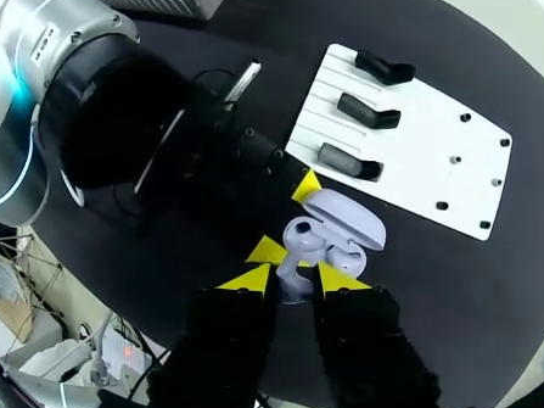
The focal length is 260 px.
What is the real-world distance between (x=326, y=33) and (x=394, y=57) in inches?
3.72

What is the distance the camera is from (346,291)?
0.312 ft

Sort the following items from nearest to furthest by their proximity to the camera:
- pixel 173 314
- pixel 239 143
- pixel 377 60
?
1. pixel 239 143
2. pixel 377 60
3. pixel 173 314

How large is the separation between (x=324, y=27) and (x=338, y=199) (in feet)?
0.883

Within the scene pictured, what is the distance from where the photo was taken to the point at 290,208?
0.143 meters

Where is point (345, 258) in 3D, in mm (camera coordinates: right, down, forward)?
(38, 29, 130)

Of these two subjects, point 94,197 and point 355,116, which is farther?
point 94,197

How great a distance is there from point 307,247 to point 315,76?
8.62 inches

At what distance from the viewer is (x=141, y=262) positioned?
31.8cm

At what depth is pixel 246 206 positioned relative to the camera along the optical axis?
5.78 inches

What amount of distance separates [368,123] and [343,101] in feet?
0.120

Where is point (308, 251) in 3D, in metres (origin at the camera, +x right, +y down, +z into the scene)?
(0.019, 0.026, 0.136)

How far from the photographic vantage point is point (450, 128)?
0.254 metres

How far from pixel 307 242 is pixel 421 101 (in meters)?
0.247

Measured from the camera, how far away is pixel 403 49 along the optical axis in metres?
0.259

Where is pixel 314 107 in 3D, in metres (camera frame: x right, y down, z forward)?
(0.047, -0.108, 0.272)

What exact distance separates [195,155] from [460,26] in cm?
41.9

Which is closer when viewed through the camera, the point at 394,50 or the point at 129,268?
the point at 394,50

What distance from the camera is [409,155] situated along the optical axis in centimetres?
26.4

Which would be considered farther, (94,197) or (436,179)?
(94,197)

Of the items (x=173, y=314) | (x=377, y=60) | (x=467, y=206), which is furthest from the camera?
(x=173, y=314)

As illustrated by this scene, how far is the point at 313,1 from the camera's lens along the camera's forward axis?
269 millimetres

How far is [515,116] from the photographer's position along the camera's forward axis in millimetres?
241
